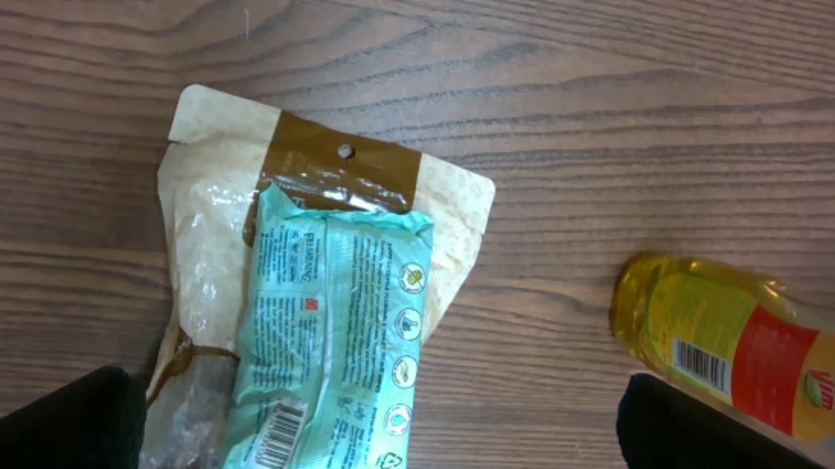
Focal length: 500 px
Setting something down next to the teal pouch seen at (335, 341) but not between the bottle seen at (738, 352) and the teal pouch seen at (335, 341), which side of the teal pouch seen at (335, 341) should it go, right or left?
left

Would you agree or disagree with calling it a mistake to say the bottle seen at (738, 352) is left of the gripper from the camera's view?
agree

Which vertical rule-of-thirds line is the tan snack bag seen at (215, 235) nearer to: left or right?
left

